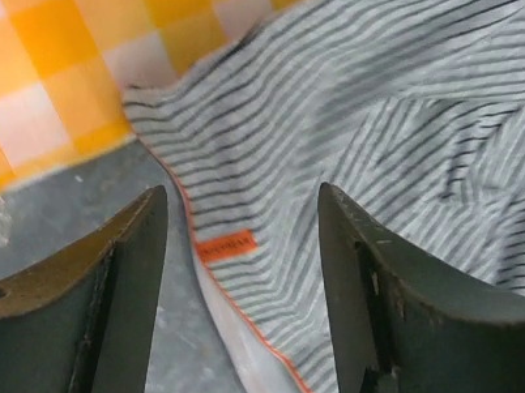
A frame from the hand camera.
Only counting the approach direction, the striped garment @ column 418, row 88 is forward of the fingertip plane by 0.090 m.
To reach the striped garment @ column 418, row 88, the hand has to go right.
